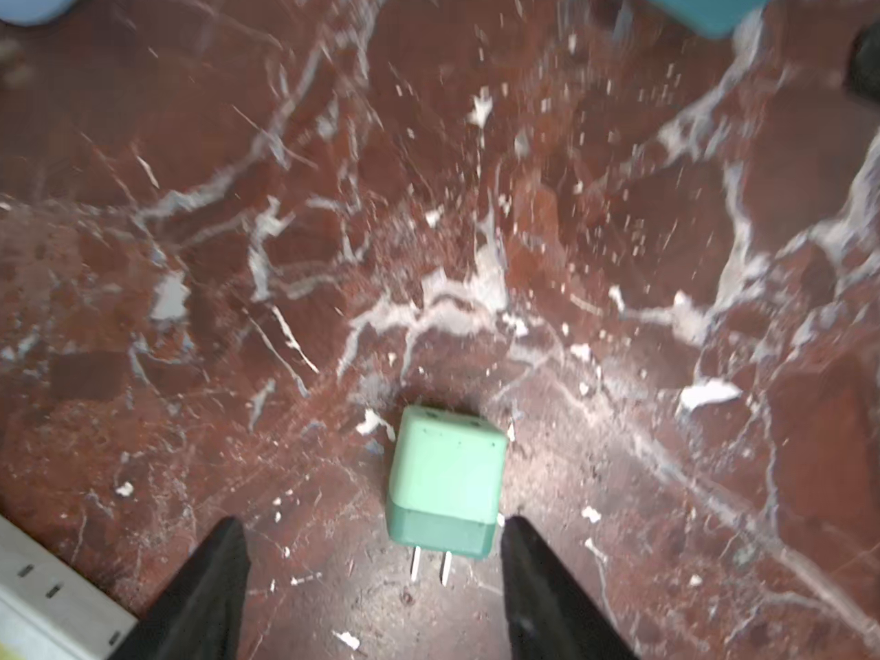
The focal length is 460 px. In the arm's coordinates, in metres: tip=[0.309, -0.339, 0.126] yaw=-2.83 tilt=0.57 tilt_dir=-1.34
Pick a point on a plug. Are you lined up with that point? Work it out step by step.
Plug: at (447, 484)
Where the gripper would land: (358, 431)
Offset right in the image ≈ 0.033 m
Offset up in the image ≈ -0.014 m
Image right, in the arm's axes = (cos(yaw), sin(yaw)) = (cos(-2.83), sin(-2.83)) = (-0.952, -0.307)
Image up, in the arm's axes = (-sin(yaw), cos(yaw)) = (0.307, -0.952)
Move = offset right · image right + offset up · image up = 0.033 · (-0.952, -0.307) + (-0.014) · (0.307, -0.952) = (-0.036, 0.003) m
New position = tip + move = (0.309, -0.339) + (-0.036, 0.003) = (0.273, -0.336) m
Distance to move = √((-0.036)² + 0.003²) = 0.036 m
Lined up (within 0.02 m)? 0.036 ≥ 0.02, so no
